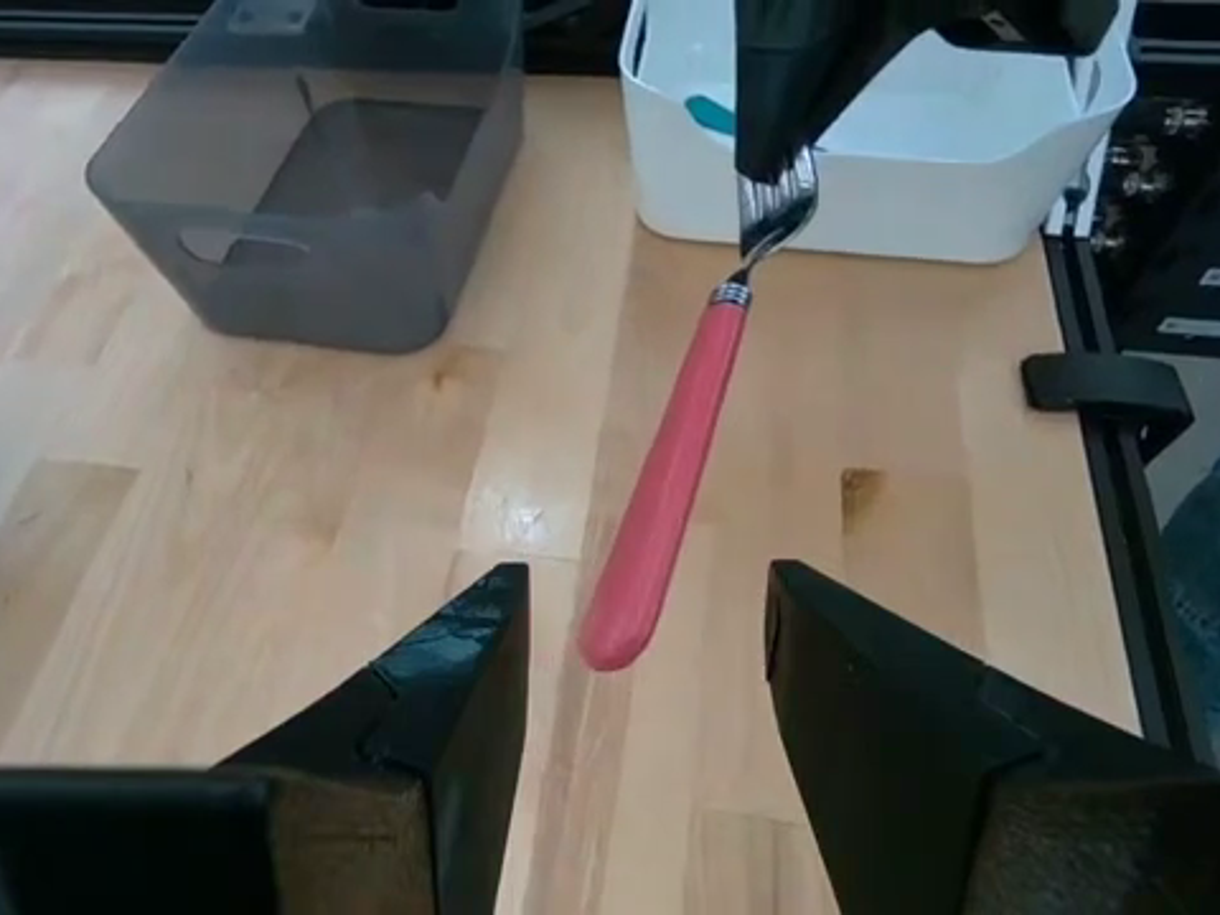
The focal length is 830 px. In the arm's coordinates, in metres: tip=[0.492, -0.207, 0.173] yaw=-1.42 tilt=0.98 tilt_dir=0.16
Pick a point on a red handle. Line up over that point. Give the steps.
Red handle: pixel (631, 588)
Going straight down, the gripper lands at: (606, 864)
Gap right in the image: about 0.002 m
Gap up in the image: about 0.021 m
Image right, in the arm's axes = (cos(yaw), sin(yaw)) = (cos(-1.42), sin(-1.42)) = (0.150, -0.989)
Image up, in the arm's axes = (-sin(yaw), cos(yaw)) = (0.989, 0.150)
Move = gap right * image right + gap up * image up = 0.002 * (0.150, -0.989) + 0.021 * (0.989, 0.150) = (0.021, 0.001) m
New position = tip + move = (0.492, -0.207) + (0.021, 0.001) = (0.513, -0.206) m
Distance to move = sqrt(0.021^2 + 0.001^2) = 0.021 m
Already lined up (within 0.02 m)? 0.021 >= 0.02, so no
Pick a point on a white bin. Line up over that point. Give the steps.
White bin: pixel (941, 176)
Going straight down, the gripper lands at: (606, 864)
Gap right in the image: about 0.141 m
Gap up in the image: about 0.238 m
Image right, in the arm's axes = (cos(yaw), sin(yaw)) = (cos(-1.42), sin(-1.42)) = (0.150, -0.989)
Image up, in the arm's axes = (-sin(yaw), cos(yaw)) = (0.989, 0.150)
Move = gap right * image right + gap up * image up = 0.141 * (0.150, -0.989) + 0.238 * (0.989, 0.150) = (0.257, -0.104) m
New position = tip + move = (0.492, -0.207) + (0.257, -0.104) = (0.749, -0.311) m
Distance to move = sqrt(0.257^2 + (-0.104)^2) = 0.277 m
Already lined up (within 0.02 m)? 0.277 >= 0.02, so no
